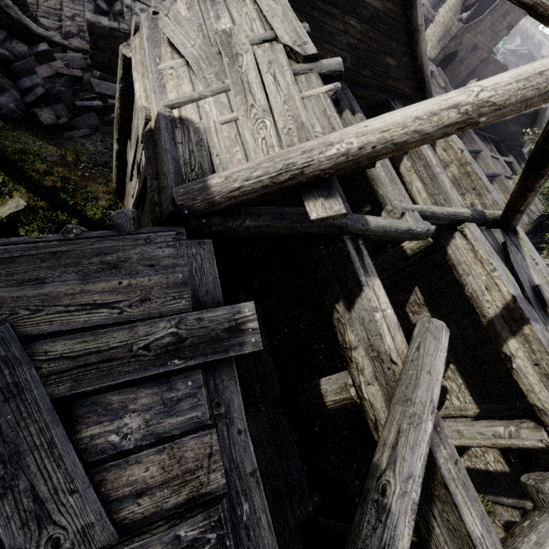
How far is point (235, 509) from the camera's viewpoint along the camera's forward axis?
217cm

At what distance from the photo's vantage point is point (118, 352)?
7.61 feet

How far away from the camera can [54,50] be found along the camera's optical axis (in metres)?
9.75

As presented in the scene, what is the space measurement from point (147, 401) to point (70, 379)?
0.60 meters

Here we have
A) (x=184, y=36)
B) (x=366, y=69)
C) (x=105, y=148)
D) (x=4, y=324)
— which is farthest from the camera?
(x=105, y=148)

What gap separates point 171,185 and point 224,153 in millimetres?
836

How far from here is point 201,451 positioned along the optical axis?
7.33ft

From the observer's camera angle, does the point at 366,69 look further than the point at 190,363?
Yes

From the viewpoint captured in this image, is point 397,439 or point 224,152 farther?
point 224,152

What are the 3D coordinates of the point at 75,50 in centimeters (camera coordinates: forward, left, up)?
(1024, 741, 837)

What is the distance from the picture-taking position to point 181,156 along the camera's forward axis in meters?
3.58

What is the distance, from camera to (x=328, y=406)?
463cm

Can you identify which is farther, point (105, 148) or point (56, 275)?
point (105, 148)

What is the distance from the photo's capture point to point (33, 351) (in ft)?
7.22

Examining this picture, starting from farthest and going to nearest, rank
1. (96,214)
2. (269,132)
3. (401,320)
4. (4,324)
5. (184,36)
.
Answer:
(401,320)
(96,214)
(184,36)
(269,132)
(4,324)

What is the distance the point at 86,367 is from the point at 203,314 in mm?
1008

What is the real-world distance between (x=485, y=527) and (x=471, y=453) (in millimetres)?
7970

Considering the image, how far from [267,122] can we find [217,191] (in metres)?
1.35

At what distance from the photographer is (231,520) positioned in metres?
2.10

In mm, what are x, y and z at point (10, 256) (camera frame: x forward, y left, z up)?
(2529, 2430, 170)

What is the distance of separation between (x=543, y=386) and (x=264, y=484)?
568cm

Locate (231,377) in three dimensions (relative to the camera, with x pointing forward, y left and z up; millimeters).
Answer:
(2641, 417, -986)

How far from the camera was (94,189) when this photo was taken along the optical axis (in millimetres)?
8922
